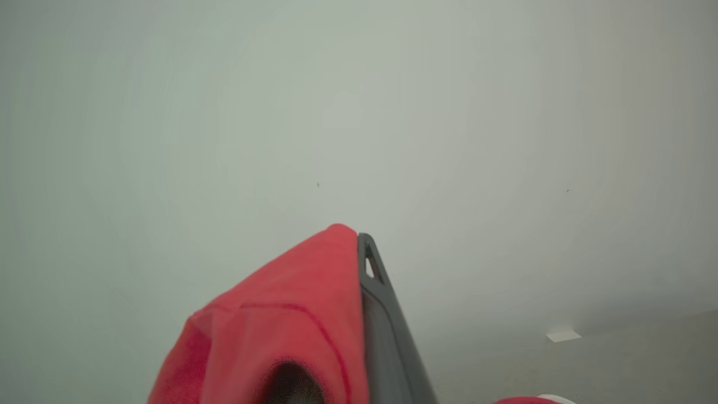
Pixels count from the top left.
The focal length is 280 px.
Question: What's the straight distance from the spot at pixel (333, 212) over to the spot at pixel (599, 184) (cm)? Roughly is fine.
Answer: 54 centimetres

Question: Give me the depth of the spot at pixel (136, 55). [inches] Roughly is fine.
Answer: 18 inches

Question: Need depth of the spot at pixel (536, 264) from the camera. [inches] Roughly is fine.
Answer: 23 inches

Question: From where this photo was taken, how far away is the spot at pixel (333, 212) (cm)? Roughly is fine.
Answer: 54 centimetres

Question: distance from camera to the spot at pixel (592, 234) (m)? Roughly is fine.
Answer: 0.56 metres

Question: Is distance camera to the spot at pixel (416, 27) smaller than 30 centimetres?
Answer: no

